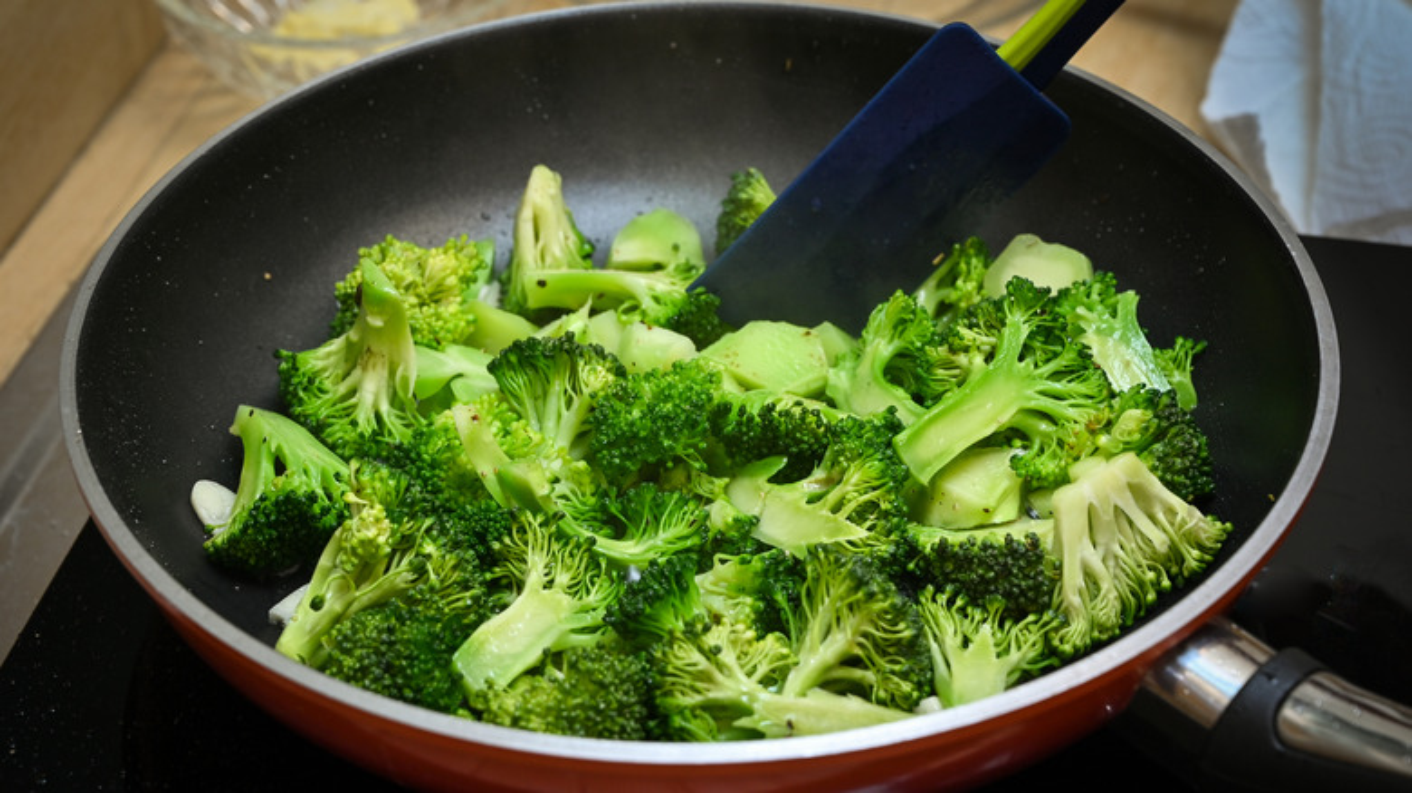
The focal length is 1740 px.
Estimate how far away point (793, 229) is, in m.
0.39
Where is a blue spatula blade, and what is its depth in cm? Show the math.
Pixel: (893, 187)
Endpoints: (730, 321), (1023, 78)
Size in the image = sqrt((1023 - 730)^2 + (321 - 78)^2) = 381 px
Physical size ≈ 8.3 cm
Distance = focal length * physical size / size in the image = 1740 * 8.3 / 381 = 37.9 cm
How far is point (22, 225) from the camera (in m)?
0.48
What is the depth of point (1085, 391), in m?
0.35
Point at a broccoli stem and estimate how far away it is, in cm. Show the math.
Pixel: (813, 714)
Endpoints: (735, 721), (911, 714)
Size in the image = sqrt((911 - 735)^2 + (721 - 714)^2) = 176 px
Physical size ≈ 3.0 cm
Distance = focal length * physical size / size in the image = 1740 * 3.0 / 176 = 29.7 cm
